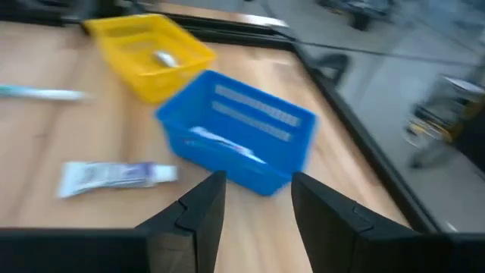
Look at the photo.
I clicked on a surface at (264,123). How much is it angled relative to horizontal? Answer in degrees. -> 78
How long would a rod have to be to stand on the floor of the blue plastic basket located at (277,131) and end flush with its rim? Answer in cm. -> 5
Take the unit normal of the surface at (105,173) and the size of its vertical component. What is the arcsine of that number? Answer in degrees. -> 72
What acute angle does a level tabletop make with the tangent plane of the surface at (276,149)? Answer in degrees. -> 4
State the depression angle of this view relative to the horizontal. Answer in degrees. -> 44
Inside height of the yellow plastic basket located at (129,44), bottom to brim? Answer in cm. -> 5
